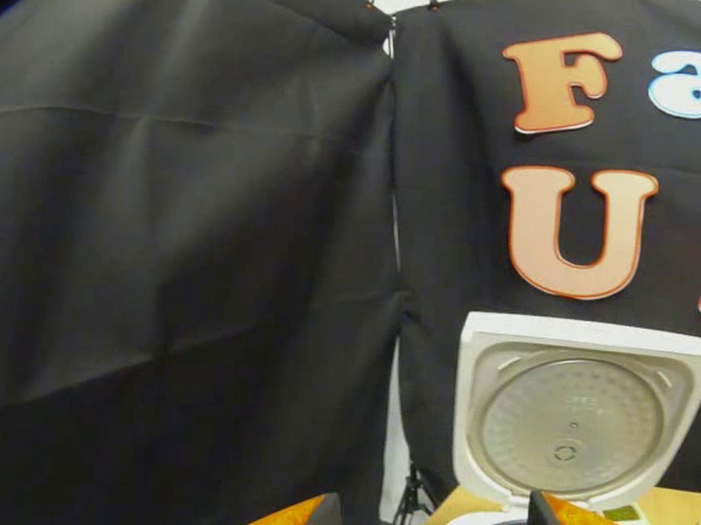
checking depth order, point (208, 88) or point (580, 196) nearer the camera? point (208, 88)
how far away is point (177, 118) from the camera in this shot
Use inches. 22.0 inches
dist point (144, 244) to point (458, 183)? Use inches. 29.8 inches
